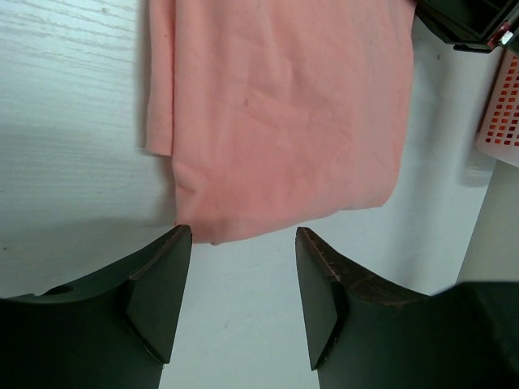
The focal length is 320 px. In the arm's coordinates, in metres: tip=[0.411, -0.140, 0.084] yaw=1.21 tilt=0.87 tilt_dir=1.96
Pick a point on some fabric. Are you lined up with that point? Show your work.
Fabric: at (278, 109)
Going straight down, the gripper lands at: (191, 206)
Gap right in the picture ≈ 0.061 m
Gap up in the picture ≈ 0.051 m
Picture right, in the arm's axes = (cos(yaw), sin(yaw)) = (cos(1.21), sin(1.21)) = (0.353, 0.936)
Picture up, in the arm's axes = (-sin(yaw), cos(yaw)) = (-0.936, 0.353)
Move = gap right × picture right + gap up × picture up = 0.061 × (0.353, 0.936) + 0.051 × (-0.936, 0.353) = (-0.026, 0.075) m
Goal = tip + move = (0.411, -0.140) + (-0.026, 0.075) = (0.385, -0.065) m
Distance to move = √((-0.026)² + 0.075²) = 0.079 m
Lined up (within 0.02 m)? 0.079 ≥ 0.02, so no
